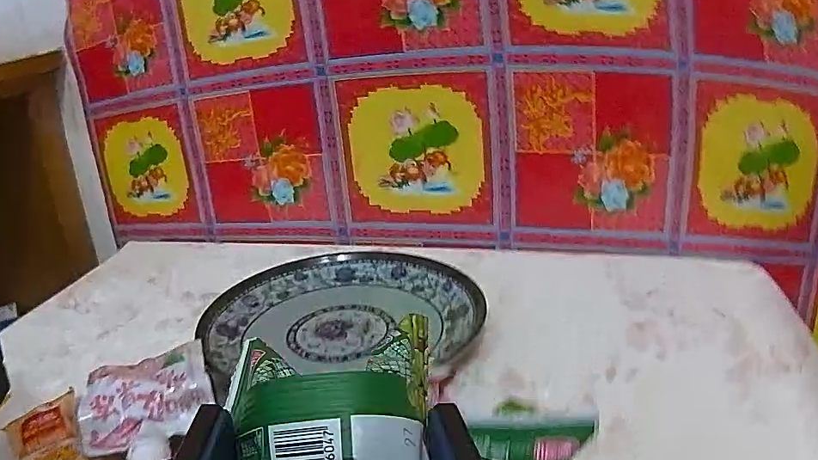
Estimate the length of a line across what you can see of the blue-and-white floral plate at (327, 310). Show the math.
Real size ≈ 17.7 cm
Opposite edges: (196, 333), (483, 296)
Apparent size = √((483 - 196)² + (333 - 296)²) = 289 px
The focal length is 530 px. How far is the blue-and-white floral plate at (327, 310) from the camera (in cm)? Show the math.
Distance from the camera = focal length × real size / apparent size = 530 × 17.7 / 289 = 32.5 cm
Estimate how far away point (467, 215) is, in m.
0.433
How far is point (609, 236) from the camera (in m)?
0.391
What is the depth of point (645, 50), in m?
0.315
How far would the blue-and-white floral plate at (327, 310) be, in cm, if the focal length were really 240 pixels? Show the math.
Distance from the camera = focal length × real size / apparent size = 240 × 17.7 / 289 = 14.7 cm
